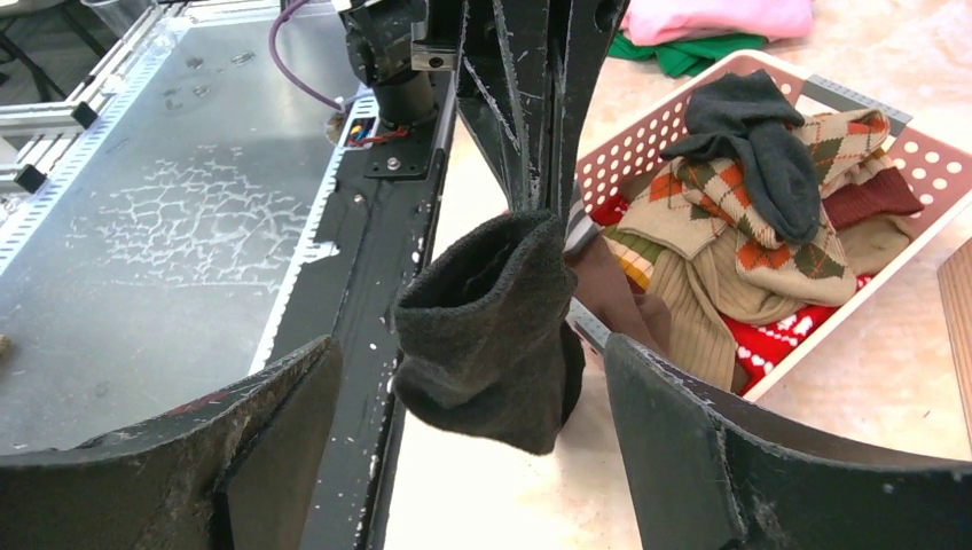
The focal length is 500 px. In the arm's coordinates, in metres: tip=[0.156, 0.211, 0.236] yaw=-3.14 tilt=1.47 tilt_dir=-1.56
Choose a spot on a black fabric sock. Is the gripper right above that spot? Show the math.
Black fabric sock: pixel (487, 377)
Where the gripper would land: (475, 354)
Offset right in the image ≈ 0.001 m
Offset up in the image ≈ 0.002 m
Image right, in the arm's axes = (cos(yaw), sin(yaw)) = (cos(-3.14), sin(-3.14)) = (-1.000, -0.002)
Image up, in the arm's axes = (-sin(yaw), cos(yaw)) = (0.002, -1.000)
Move = offset right · image right + offset up · image up = 0.001 · (-1.000, -0.002) + 0.002 · (0.002, -1.000) = (-0.001, -0.002) m
Goal = tip + move = (0.156, 0.211) + (-0.001, -0.002) = (0.155, 0.209) m
Length of the move = √((-0.001)² + (-0.002)²) = 0.002 m
Lined up (within 0.02 m)? 0.002 < 0.02, so yes
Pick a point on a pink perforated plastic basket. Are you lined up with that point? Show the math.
Pink perforated plastic basket: pixel (933, 163)
Where the gripper would land: (475, 354)
Offset right in the image ≈ 0.312 m
Offset up in the image ≈ 0.202 m
Image right, in the arm's axes = (cos(yaw), sin(yaw)) = (cos(-3.14), sin(-3.14)) = (-1.000, -0.002)
Image up, in the arm's axes = (-sin(yaw), cos(yaw)) = (0.002, -1.000)
Move = offset right · image right + offset up · image up = 0.312 · (-1.000, -0.002) + 0.202 · (0.002, -1.000) = (-0.312, -0.203) m
Goal = tip + move = (0.156, 0.211) + (-0.312, -0.203) = (-0.156, 0.008) m
Length of the move = √((-0.312)² + (-0.203)²) = 0.372 m
Lined up (within 0.02 m)? 0.372 ≥ 0.02, so no
